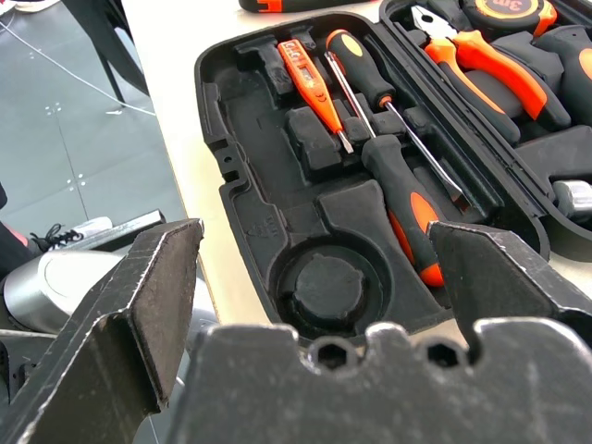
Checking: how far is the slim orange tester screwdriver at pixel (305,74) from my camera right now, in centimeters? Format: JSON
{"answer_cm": 25.4}
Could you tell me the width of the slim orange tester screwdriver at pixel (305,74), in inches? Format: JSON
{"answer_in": 0.6}
